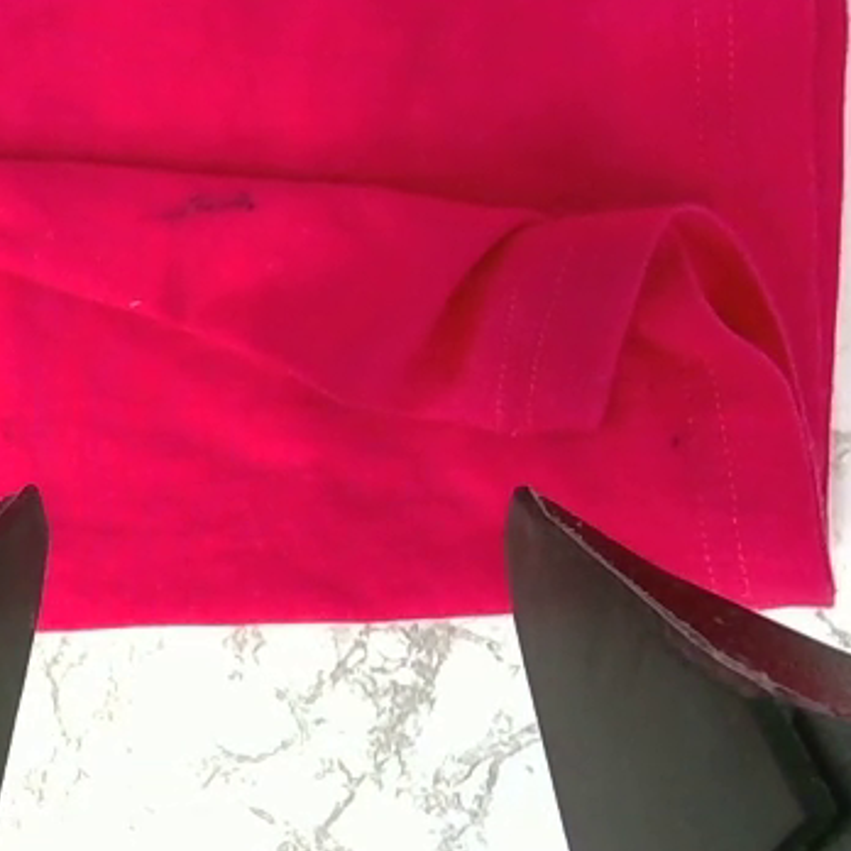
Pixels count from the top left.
Q: Fingertips to the red cloth @ (279, 182), what's the distance (cm)? Tell me briefly.
A: Looks like 9.0 centimeters.
